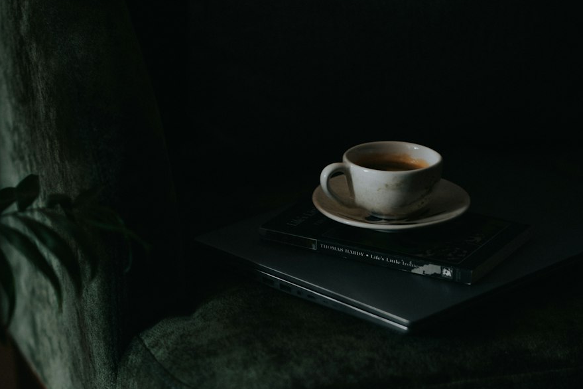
the white coffee cup length: 0.11 m
the white saucer real-world length: 0.14 m
